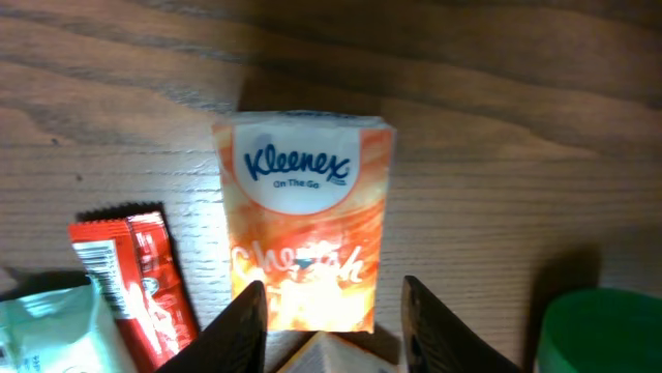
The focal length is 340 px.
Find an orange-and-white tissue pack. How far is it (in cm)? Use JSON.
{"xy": [306, 159], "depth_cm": 9.5}
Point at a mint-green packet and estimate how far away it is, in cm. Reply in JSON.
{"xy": [60, 337], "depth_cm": 11.8}
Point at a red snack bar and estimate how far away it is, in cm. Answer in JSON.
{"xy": [120, 247], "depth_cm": 12.2}
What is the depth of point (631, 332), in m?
0.133
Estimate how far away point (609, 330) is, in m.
0.136
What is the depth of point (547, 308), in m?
0.163
